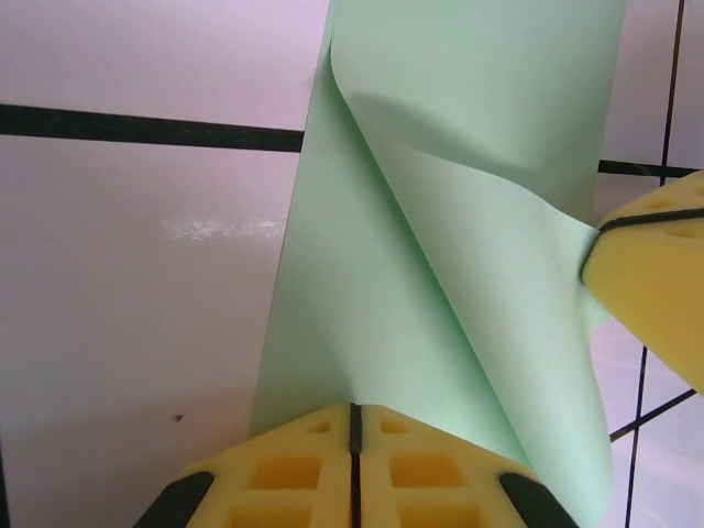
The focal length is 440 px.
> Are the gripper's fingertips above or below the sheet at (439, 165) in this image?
below
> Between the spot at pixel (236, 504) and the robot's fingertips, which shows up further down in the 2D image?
the spot at pixel (236, 504)
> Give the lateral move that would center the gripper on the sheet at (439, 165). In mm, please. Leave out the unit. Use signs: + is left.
-15
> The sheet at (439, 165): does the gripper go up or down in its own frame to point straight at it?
up
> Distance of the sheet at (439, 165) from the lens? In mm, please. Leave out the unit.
79
